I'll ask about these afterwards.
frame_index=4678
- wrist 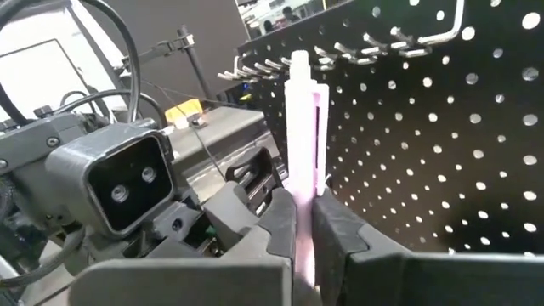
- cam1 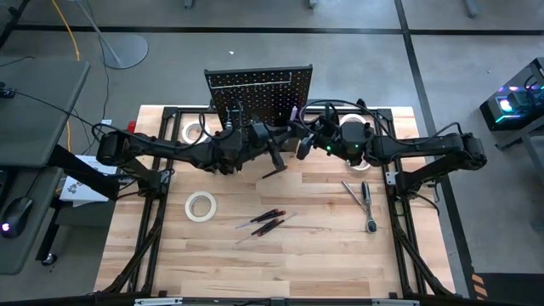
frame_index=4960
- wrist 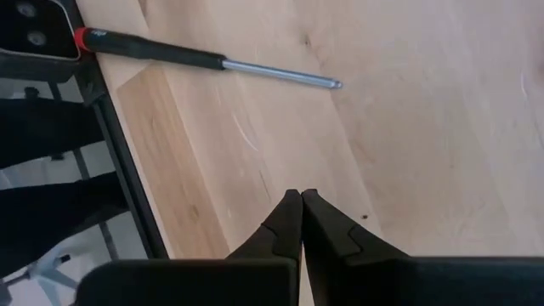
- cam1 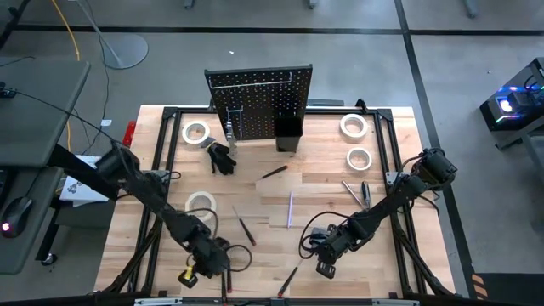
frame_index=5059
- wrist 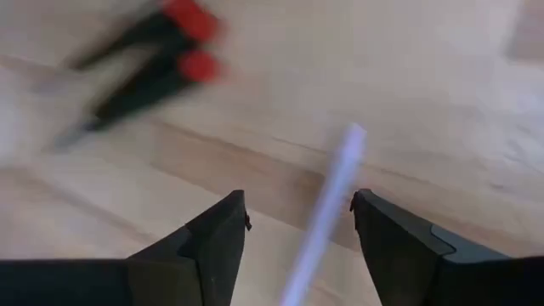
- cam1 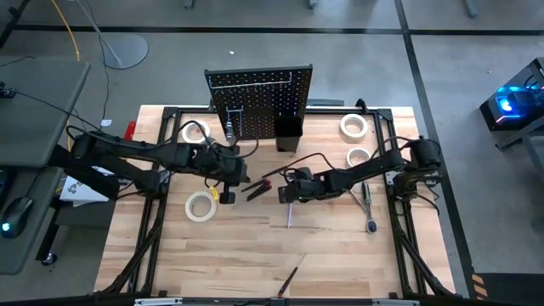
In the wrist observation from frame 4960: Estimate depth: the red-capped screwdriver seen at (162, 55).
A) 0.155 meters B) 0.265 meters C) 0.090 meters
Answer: A)
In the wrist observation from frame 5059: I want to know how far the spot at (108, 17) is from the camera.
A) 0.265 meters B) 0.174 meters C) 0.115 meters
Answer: B)
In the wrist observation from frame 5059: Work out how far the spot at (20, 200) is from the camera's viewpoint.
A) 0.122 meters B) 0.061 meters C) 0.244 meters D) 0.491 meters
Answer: C)
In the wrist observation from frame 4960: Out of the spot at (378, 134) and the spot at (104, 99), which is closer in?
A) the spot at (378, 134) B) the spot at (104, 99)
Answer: A)
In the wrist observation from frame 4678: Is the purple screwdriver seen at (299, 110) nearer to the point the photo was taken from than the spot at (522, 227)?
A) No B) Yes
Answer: B)
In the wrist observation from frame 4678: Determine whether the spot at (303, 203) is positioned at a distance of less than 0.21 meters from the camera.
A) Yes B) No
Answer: A)
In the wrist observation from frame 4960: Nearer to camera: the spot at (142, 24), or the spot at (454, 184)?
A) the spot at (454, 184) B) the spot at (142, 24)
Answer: A)
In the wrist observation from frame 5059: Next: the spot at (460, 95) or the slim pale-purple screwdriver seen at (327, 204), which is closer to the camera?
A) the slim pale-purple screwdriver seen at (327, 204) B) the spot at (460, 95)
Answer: B)
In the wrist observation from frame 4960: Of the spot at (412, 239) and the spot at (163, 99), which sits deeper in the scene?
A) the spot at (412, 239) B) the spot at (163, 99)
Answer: B)
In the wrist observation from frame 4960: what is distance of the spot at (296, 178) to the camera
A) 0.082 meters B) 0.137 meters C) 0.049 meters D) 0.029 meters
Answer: B)
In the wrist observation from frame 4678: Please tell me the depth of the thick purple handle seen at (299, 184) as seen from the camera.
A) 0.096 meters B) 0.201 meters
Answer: A)
